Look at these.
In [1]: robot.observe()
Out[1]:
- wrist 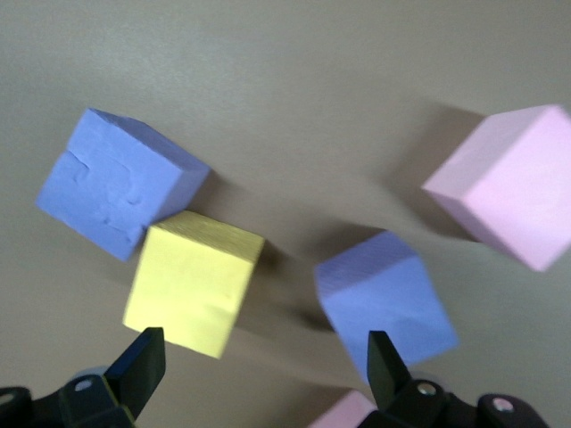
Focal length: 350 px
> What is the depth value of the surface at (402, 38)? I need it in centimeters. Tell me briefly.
The depth is 22.0 cm.
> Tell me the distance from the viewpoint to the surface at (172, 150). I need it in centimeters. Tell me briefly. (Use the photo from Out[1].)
21.1 cm.
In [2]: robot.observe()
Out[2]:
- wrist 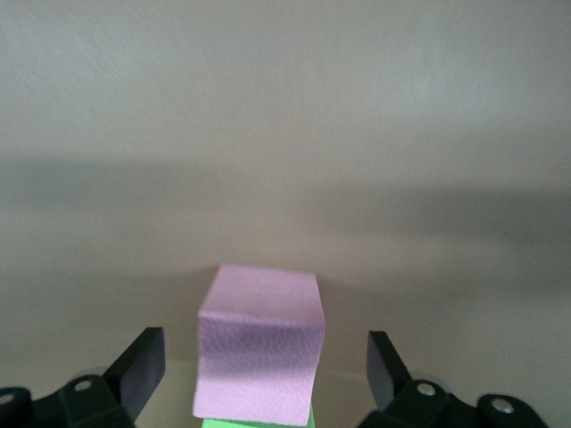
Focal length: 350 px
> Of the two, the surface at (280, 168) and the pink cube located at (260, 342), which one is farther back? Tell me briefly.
The surface at (280, 168), it's more distant.
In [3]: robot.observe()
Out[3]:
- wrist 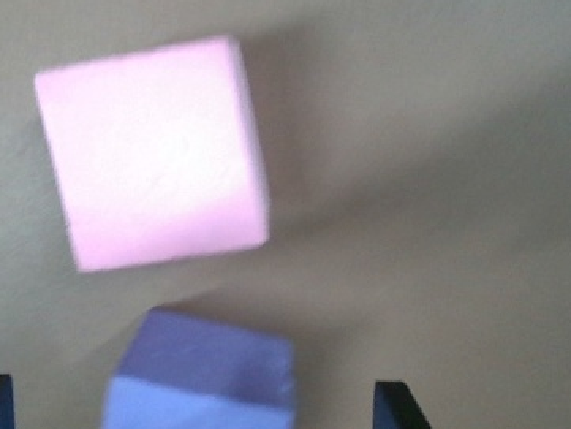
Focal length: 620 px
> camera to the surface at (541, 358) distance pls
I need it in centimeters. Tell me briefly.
The surface at (541, 358) sits about 25.7 cm away.
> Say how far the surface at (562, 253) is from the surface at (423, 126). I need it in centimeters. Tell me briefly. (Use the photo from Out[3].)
7.4 cm
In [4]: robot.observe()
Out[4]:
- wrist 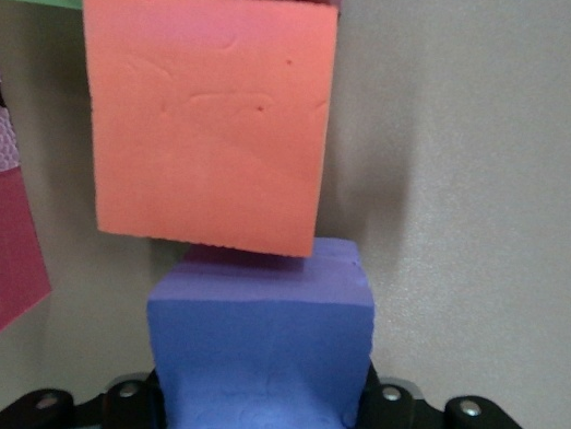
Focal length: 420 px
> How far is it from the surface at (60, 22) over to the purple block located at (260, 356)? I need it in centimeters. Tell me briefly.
Close to 13.9 cm.
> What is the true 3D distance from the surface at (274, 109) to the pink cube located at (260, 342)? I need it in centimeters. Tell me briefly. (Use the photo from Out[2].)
Roughly 12.4 cm.
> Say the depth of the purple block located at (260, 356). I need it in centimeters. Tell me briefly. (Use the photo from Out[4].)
It's 10.9 cm away.
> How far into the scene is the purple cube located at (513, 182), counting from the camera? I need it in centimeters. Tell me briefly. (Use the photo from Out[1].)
It's about 17.5 cm away.
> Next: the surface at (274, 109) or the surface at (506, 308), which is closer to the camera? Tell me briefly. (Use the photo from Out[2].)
The surface at (274, 109), it seems.
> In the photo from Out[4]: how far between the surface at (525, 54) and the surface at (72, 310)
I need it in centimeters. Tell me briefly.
Roughly 21.0 cm in a straight line.
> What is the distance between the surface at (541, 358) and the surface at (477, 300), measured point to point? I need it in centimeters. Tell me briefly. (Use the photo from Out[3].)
Best guess: 3.6 cm.
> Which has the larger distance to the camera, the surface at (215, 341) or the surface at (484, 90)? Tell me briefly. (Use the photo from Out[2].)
The surface at (484, 90), it's more distant.
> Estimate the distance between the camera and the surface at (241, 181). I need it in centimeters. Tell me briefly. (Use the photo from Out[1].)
23.9 cm or so.
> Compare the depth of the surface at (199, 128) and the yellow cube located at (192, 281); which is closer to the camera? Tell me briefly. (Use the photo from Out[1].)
The yellow cube located at (192, 281) is the nearer one.
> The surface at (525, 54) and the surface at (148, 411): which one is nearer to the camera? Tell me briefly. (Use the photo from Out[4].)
Should be the surface at (148, 411).
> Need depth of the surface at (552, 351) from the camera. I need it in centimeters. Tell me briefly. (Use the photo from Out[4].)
Around 17.4 cm.
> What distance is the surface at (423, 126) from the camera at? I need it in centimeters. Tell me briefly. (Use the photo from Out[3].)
The depth is 23.7 cm.
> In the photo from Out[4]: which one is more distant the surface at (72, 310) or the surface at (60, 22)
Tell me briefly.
That's the surface at (72, 310).
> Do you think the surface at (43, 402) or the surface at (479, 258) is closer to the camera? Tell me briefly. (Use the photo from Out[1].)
I'd say the surface at (43, 402).
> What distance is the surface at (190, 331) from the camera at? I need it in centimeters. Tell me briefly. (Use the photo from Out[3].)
Depth: 24.1 cm.
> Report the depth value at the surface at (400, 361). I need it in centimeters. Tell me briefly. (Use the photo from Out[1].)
It's roughly 12.3 cm from the lens.
